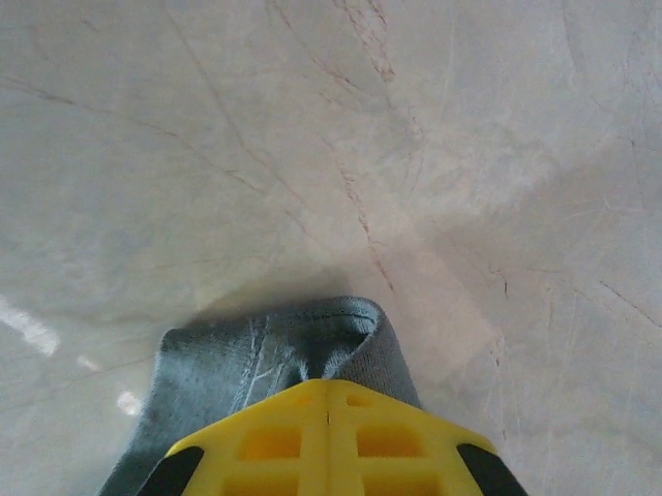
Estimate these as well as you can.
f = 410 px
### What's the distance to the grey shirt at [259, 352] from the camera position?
10.8cm

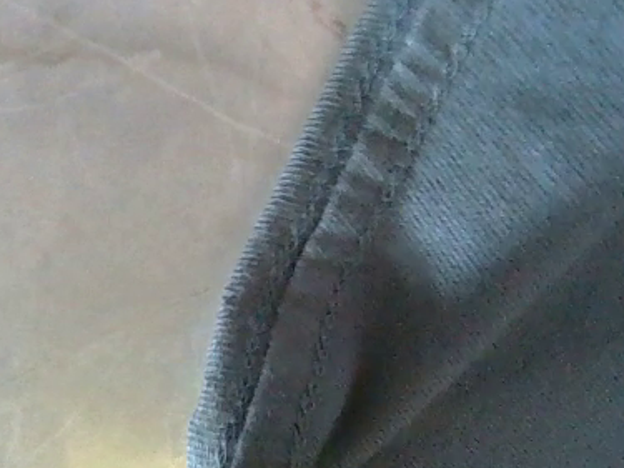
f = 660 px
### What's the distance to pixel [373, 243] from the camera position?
7.8cm

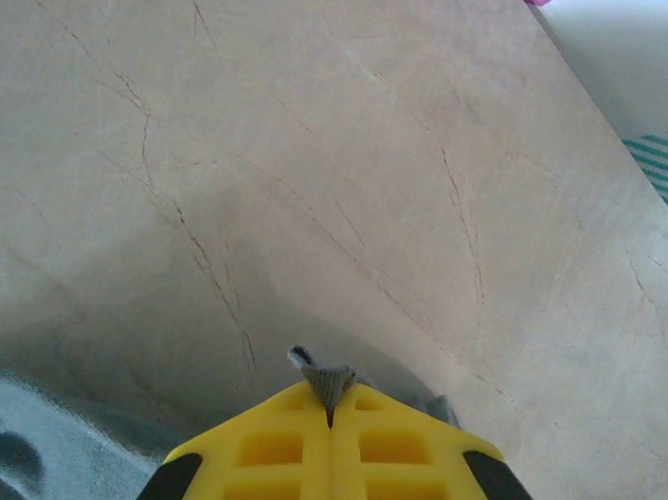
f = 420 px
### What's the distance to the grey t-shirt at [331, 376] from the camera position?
8.2cm

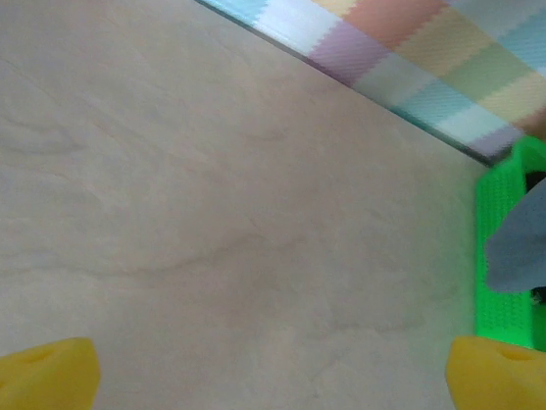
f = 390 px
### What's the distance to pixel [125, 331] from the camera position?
33.9cm

